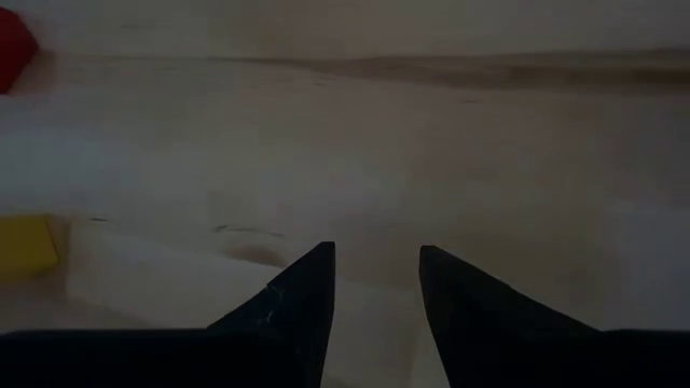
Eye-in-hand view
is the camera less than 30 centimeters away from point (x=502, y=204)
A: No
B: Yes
B: Yes
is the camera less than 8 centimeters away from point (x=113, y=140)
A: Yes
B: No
B: No
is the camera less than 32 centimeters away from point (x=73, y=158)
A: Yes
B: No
A: Yes
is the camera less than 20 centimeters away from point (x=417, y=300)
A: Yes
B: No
A: Yes
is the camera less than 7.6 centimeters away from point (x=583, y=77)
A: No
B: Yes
A: No
